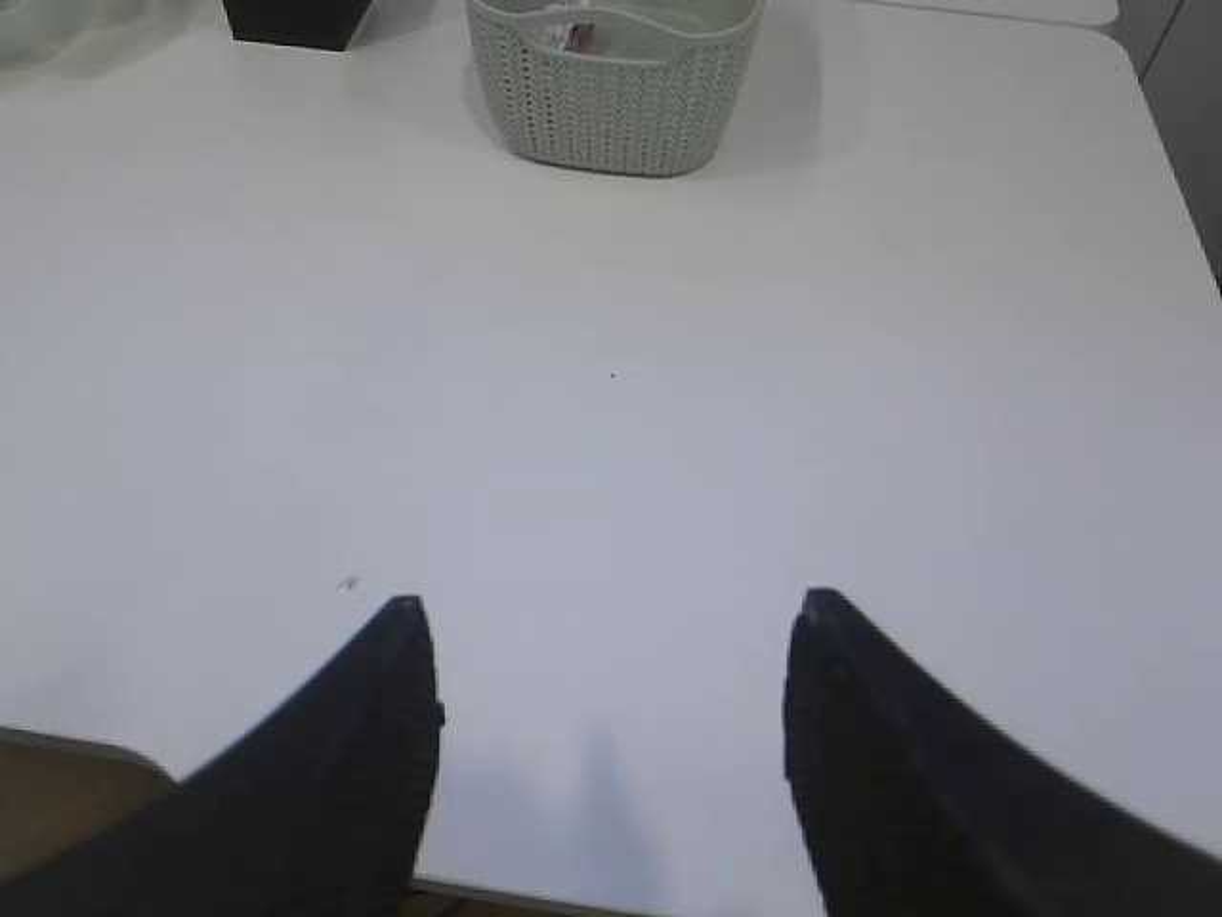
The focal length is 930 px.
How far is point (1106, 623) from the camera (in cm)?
36.3
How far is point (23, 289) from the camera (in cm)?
44.7
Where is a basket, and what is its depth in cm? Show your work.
Location: (642, 104)
Opposite edges: (484, 87), (739, 87)
Apparent size = 739 - 484 = 255 px
Physical size: about 13.4 cm
Depth = focal length * physical size / apparent size = 930 * 13.4 / 255 = 48.9 cm
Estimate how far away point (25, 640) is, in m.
0.340
